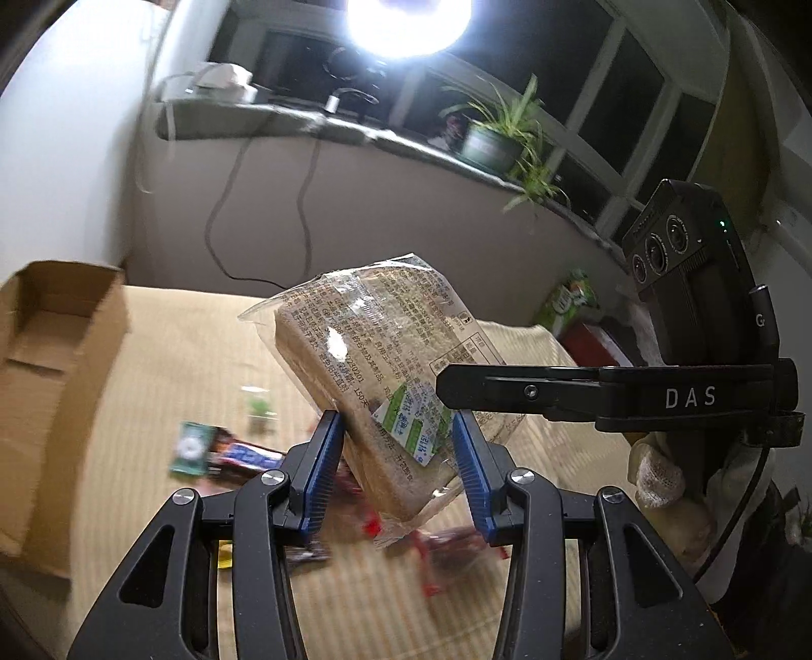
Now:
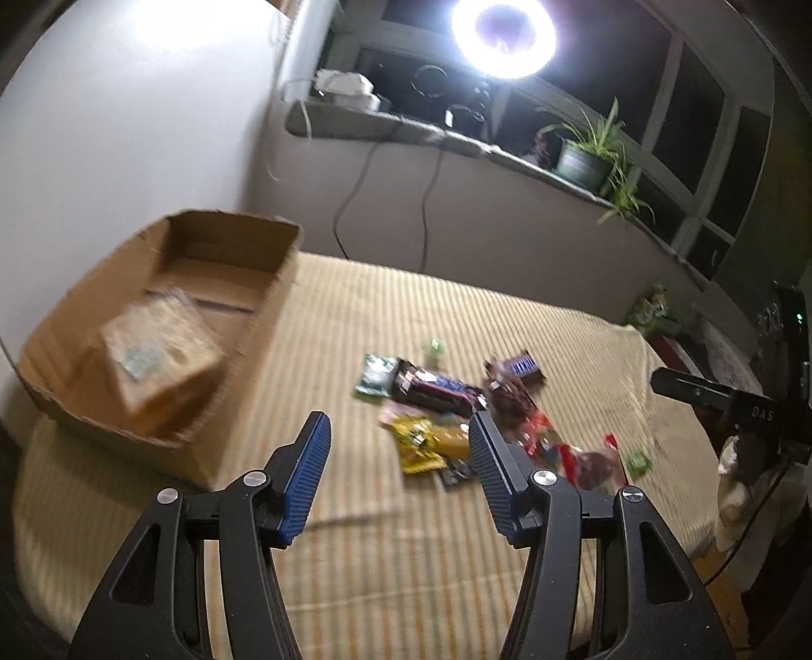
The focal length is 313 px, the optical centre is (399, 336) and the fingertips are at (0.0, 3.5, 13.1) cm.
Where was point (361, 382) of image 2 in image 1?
[175, 459]
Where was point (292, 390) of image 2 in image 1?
[114, 472]
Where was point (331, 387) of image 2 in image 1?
[148, 466]
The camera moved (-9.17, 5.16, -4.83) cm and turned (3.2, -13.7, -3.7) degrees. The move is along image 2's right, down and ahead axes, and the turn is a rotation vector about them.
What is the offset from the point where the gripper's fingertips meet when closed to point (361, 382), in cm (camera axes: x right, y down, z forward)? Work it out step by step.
In image 1: (175, 459)
Lens distortion: too large to triangulate
Depth by eye: about 24.4 cm
Right of the camera: about -3.1 cm
Down from the camera: about 3.7 cm
From the fingertips = (right, down, depth) - fingertips = (-3.1, 3.7, 24.4) - (0.0, 3.5, 13.1) = (-3.1, 0.2, 11.3) cm
Between the fingers? no
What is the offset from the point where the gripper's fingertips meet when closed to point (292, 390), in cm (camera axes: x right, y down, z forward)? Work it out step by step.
In image 1: (114, 472)
Lens distortion: too large to triangulate
Depth by eye: about 22.2 cm
Right of the camera: about -8.0 cm
Down from the camera: about 4.0 cm
From the fingertips = (right, down, depth) - fingertips = (-8.0, 4.0, 22.2) - (0.0, 3.5, 13.1) = (-8.0, 0.5, 9.1) cm
Between the fingers? no
